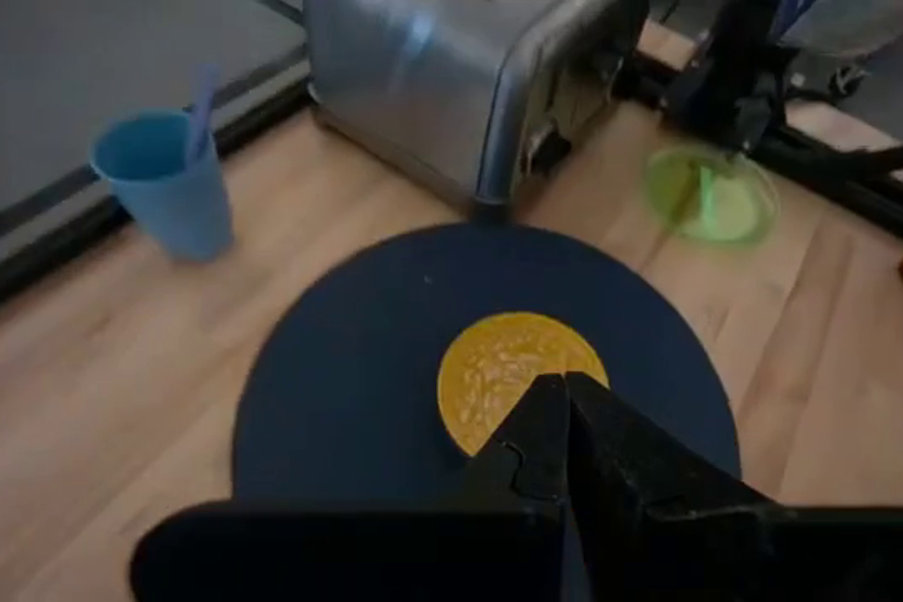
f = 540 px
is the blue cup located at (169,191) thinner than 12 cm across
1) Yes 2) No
1
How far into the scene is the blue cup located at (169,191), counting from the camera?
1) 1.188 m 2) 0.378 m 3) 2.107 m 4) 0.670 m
2
